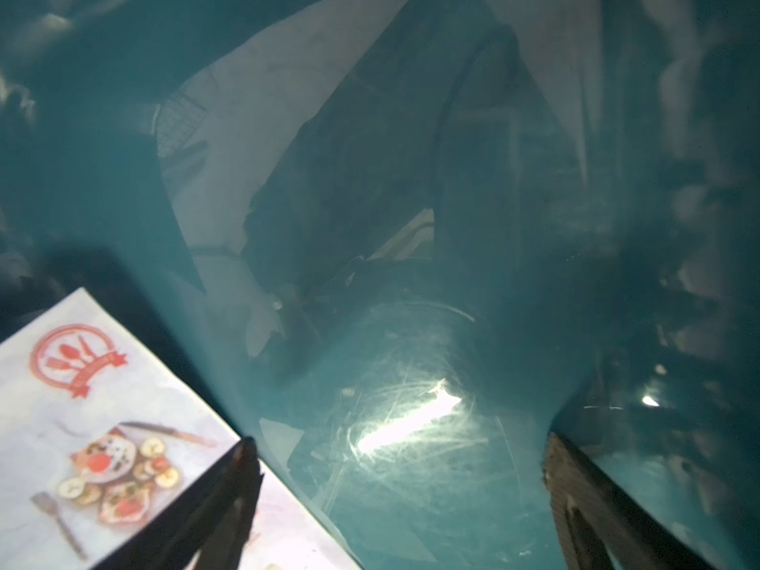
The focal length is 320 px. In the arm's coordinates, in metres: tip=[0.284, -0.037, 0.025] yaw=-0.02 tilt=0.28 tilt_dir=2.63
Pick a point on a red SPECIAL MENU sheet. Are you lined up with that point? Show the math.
Red SPECIAL MENU sheet: at (78, 435)
Where the gripper would land: (410, 432)
Error right in the image ≈ -0.096 m
Error up in the image ≈ 0.004 m
Image right, in the arm's axes = (cos(yaw), sin(yaw)) = (cos(-0.02), sin(-0.02)) = (1.000, -0.020)
Image up, in the arm's axes = (-sin(yaw), cos(yaw)) = (0.020, 1.000)
Move = error right · image right + error up · image up = -0.096 · (1.000, -0.020) + 0.004 · (0.020, 1.000) = (-0.096, 0.006) m
Target = tip + move = (0.284, -0.037) + (-0.096, 0.006) = (0.188, -0.031) m
Distance to move = √((-0.096)² + 0.006²) = 0.096 m
Lined up (within 0.02 m)? 0.096 ≥ 0.02, so no
